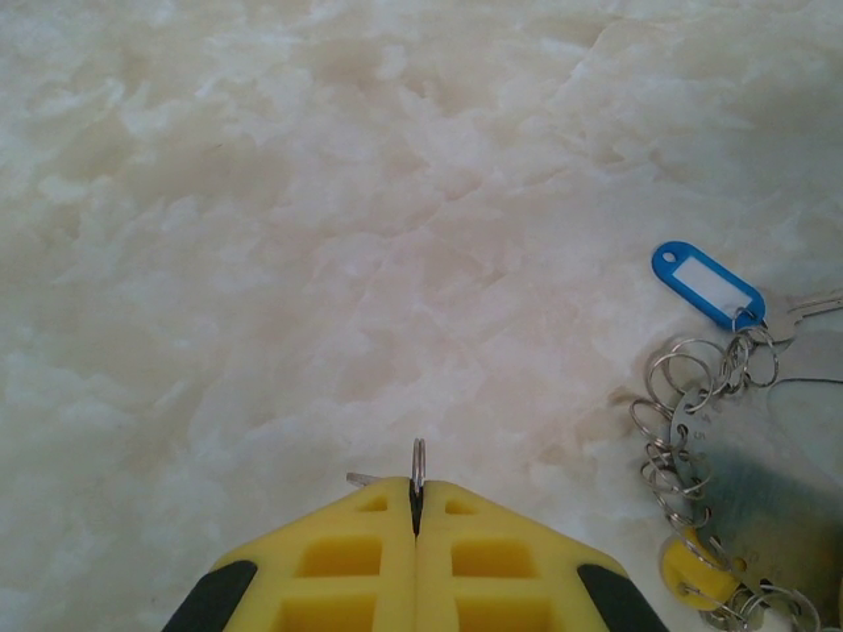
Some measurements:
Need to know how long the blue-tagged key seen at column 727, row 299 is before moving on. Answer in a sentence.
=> The length of the blue-tagged key seen at column 727, row 299 is about 49mm.
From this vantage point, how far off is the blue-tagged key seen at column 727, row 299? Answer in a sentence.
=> The scene depth at the blue-tagged key seen at column 727, row 299 is 212mm.
